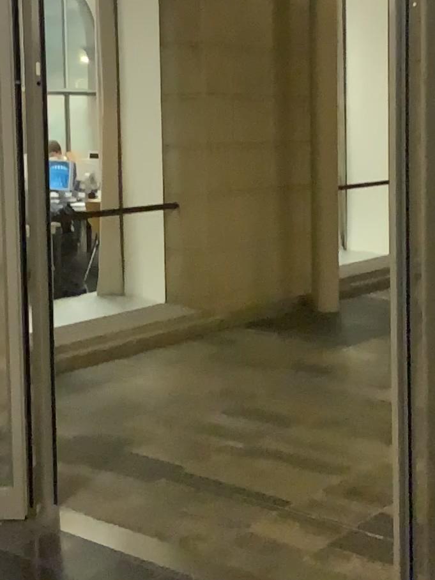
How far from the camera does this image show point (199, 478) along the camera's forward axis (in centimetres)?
435

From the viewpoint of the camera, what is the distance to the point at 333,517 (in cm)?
395

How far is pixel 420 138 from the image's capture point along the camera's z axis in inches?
113

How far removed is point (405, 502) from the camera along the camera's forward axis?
313 cm
